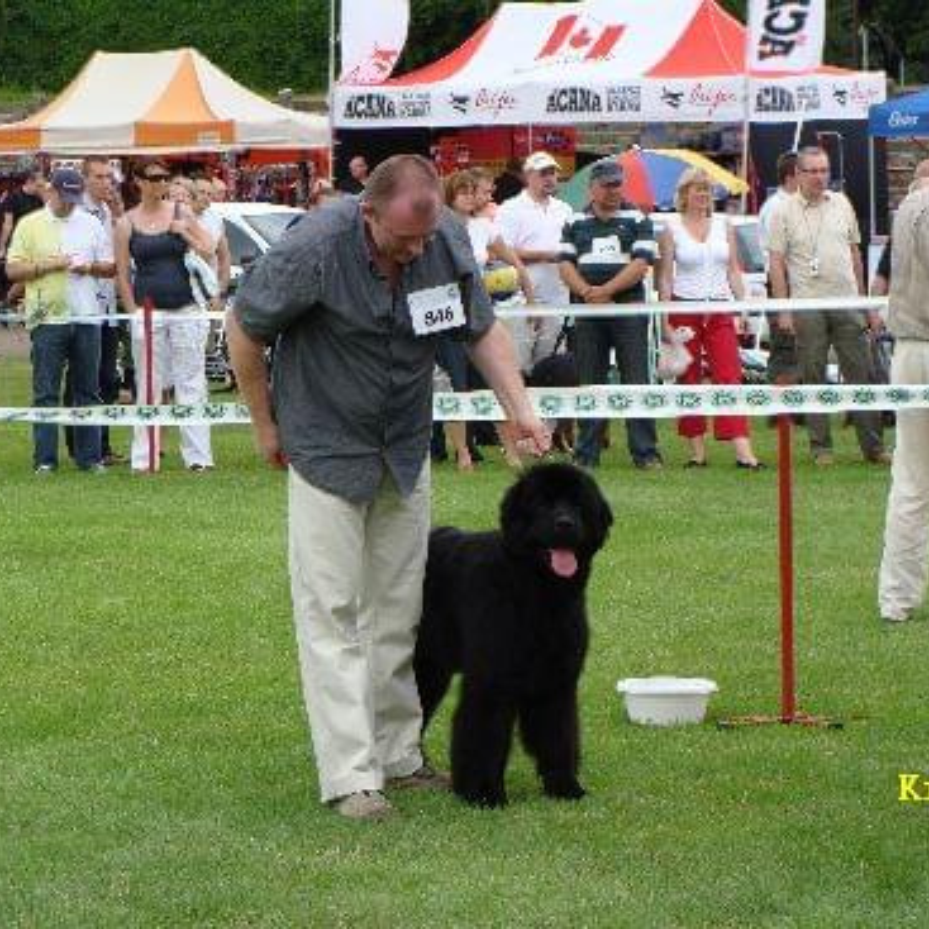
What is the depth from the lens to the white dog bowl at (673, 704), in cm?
883.6
